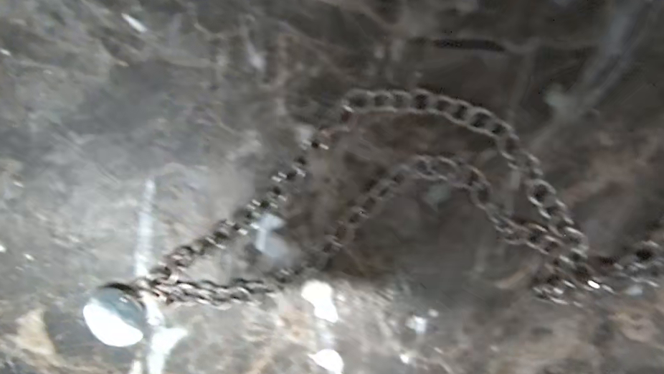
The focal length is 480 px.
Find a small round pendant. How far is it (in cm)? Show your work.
Position in the image: (113, 309)
Edge pixels: (82, 315), (145, 315)
Size in pixels = 145 - 82 = 63 px
True size: about 1.9 cm
Depth = focal length * true size / size in pixels = 480 * 1.9 / 63 = 14.5 cm
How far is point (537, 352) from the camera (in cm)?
13.4
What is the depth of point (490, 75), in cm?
11.6
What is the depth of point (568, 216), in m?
0.123
